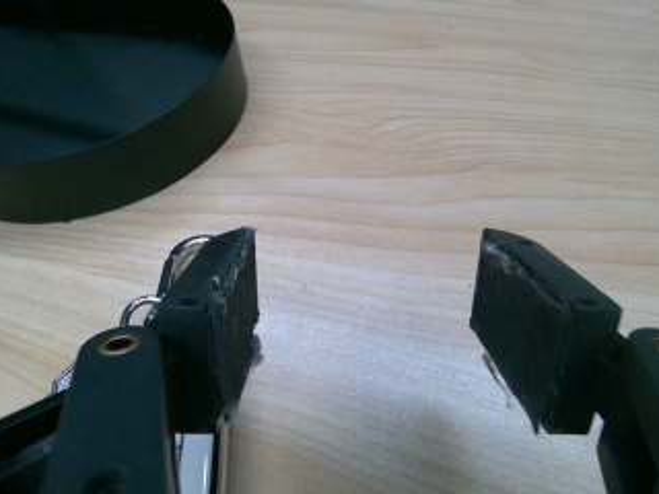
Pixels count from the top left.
What's the distance to the surface at x=491, y=429 from the camera position? Tell me briefly.

Approximately 12.1 cm.

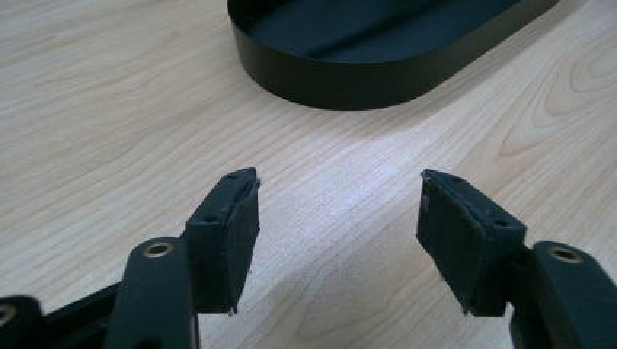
What's the distance to the surface at x=26, y=242 from the camera position? Tell me briefly.

Approximately 13.6 cm.

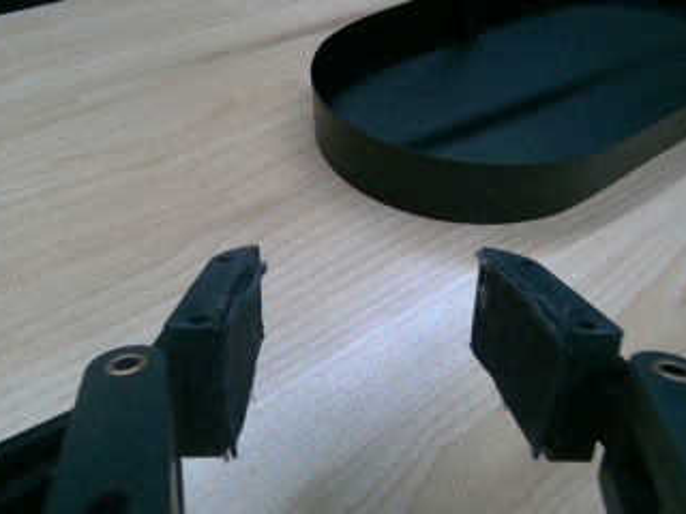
What's the distance to the surface at x=586, y=28 from the camera position? Tell me briefly.

Approximately 31.2 cm.

